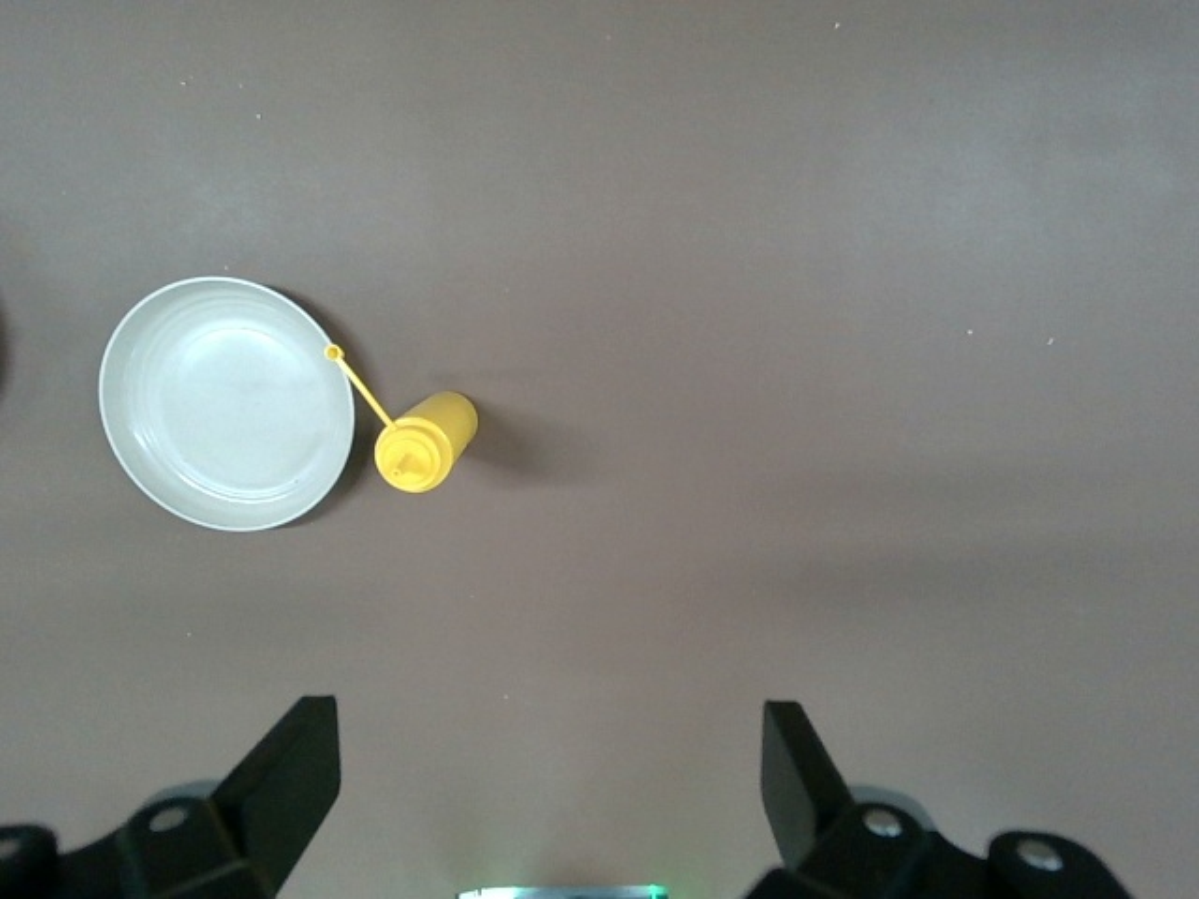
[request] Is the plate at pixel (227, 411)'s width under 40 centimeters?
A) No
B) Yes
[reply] B
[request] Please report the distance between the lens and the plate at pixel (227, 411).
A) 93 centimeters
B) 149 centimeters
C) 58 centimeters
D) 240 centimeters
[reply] C
